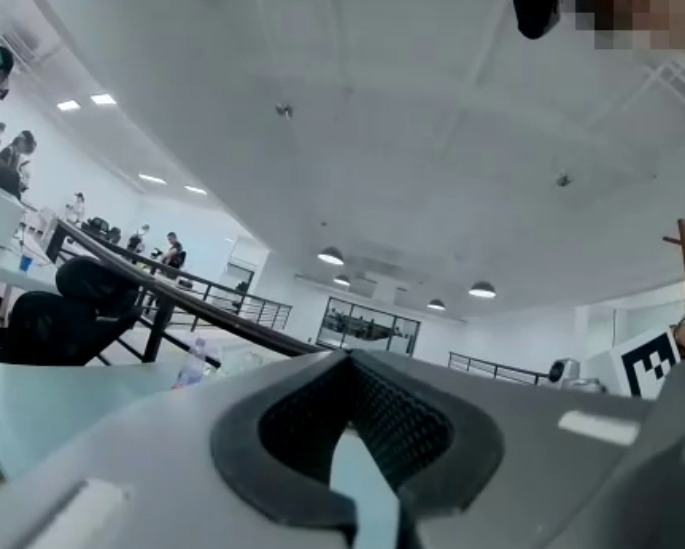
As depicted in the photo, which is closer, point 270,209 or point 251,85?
point 251,85

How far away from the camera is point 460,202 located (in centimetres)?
385.6

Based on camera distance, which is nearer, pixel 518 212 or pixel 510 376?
pixel 518 212

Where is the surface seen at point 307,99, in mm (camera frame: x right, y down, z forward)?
(-489, -2332, 2669)

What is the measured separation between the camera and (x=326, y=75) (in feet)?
7.33

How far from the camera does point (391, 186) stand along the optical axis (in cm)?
406.0

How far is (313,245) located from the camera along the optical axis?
22.955 feet

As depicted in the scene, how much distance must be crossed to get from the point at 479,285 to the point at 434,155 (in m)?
2.73

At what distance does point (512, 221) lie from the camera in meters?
3.80

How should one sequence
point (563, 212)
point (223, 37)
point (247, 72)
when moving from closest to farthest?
point (223, 37), point (247, 72), point (563, 212)

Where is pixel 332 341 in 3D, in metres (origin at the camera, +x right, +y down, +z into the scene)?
(-0.303, 2.116, 7.573)

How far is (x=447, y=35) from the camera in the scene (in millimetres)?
1421

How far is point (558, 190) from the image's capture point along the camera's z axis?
2682mm

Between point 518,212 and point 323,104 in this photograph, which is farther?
point 518,212

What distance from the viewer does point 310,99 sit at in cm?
265.5

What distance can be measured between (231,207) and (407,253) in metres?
4.46

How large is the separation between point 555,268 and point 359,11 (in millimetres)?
5228

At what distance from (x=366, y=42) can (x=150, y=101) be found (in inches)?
91.16

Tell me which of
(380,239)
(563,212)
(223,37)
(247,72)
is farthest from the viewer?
(380,239)

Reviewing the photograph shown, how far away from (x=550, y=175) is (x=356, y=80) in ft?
9.76

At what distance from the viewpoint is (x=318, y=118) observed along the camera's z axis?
3.00 m

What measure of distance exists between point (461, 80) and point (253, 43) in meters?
2.43

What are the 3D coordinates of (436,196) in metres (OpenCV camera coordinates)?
(1.676, -1.353, 3.911)
